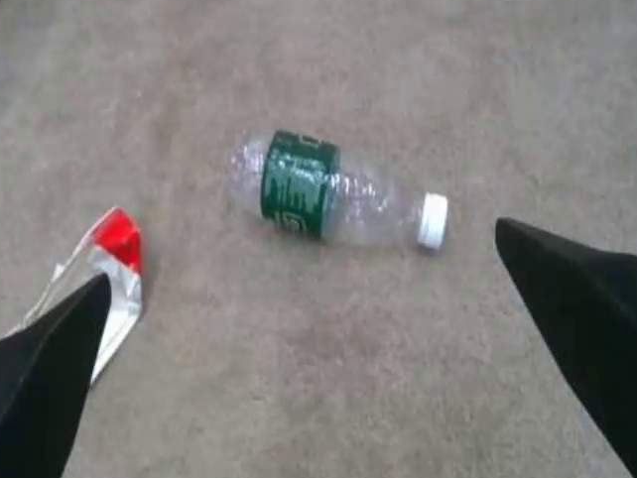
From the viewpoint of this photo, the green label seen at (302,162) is 37.7 centimetres away.
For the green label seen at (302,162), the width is 5.2 centimetres.
